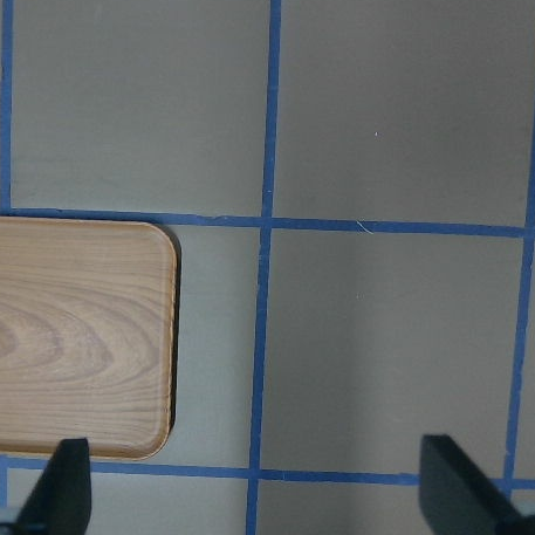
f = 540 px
1. How far are the gripper fingertips from the brown wooden tray seen at (7, 337)? Use a full sentence.
Right now, the brown wooden tray seen at (7, 337) is 408 millimeters from the gripper tips.
